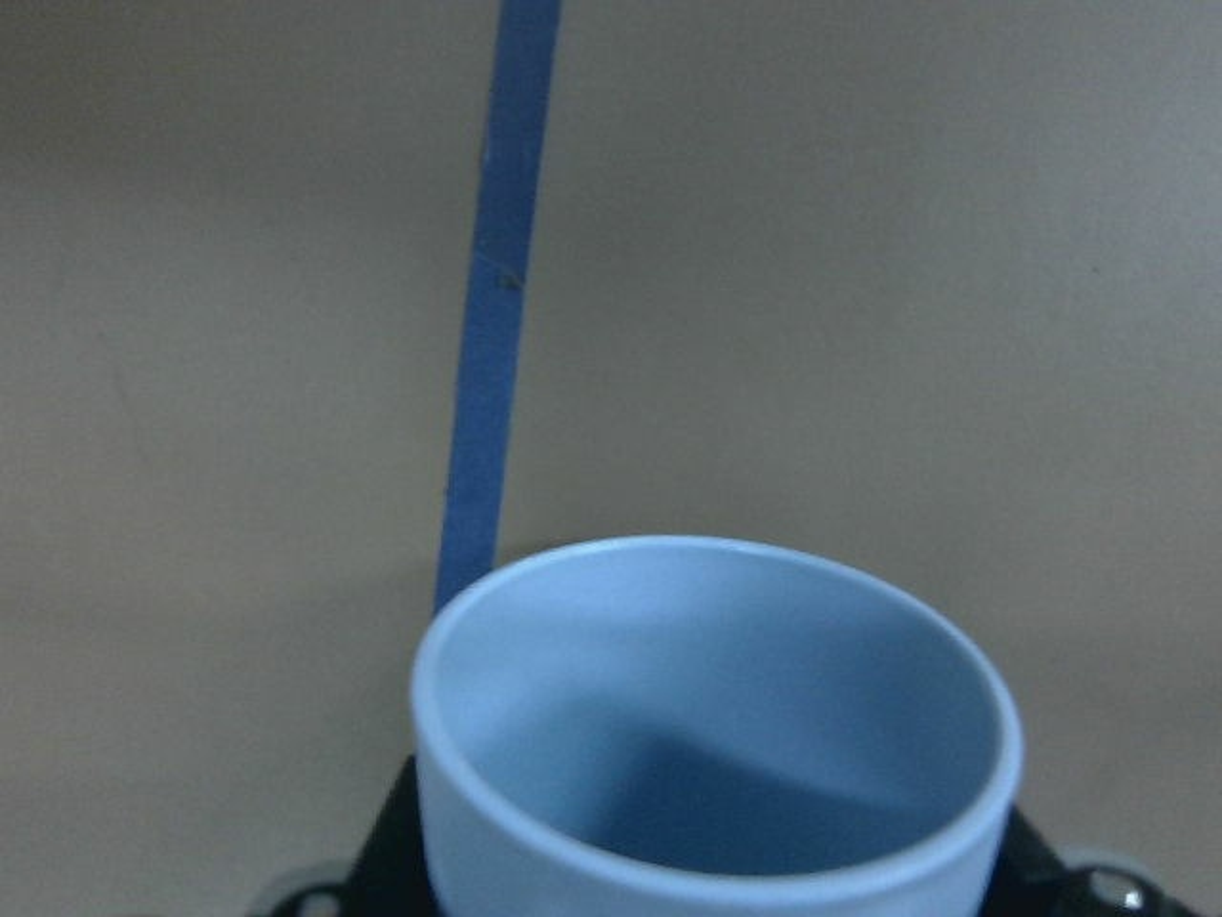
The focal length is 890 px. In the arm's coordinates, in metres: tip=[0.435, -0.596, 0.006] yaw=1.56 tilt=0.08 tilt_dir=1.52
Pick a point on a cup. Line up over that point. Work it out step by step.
Cup: at (764, 726)
Spot straight below the gripper: (680, 780)
Gap right in the picture ≈ 0.015 m
Gap up in the picture ≈ 0.011 m
Picture right, in the arm's axes = (cos(yaw), sin(yaw)) = (cos(1.56), sin(1.56)) = (0.011, 1.000)
Picture up, in the arm's axes = (-sin(yaw), cos(yaw)) = (-1.000, 0.011)
Move = gap right × picture right + gap up × picture up = 0.015 × (0.011, 1.000) + 0.011 × (-1.000, 0.011) = (-0.011, 0.015) m
New position = tip + move = (0.435, -0.596) + (-0.011, 0.015) = (0.424, -0.581) m
Distance to move = √((-0.011)² + 0.015²) = 0.019 m
Lined up already (within 0.02 m)? 0.019 < 0.02, so yes
